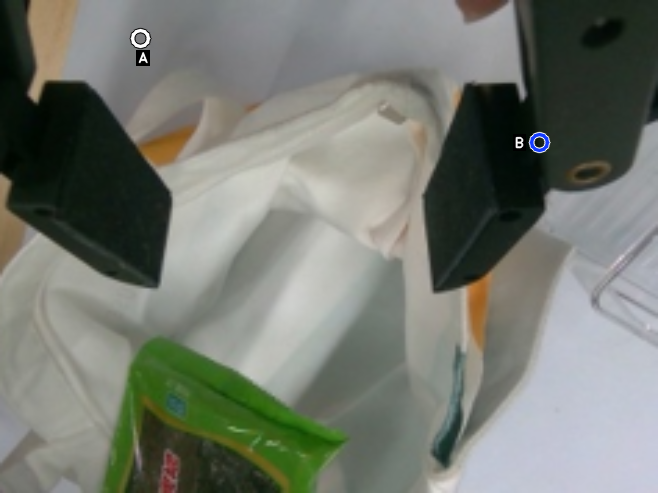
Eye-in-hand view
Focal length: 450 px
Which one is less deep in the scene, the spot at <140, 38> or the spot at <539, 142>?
spot at <539, 142>
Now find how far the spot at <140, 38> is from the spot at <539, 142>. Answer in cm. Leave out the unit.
21.4
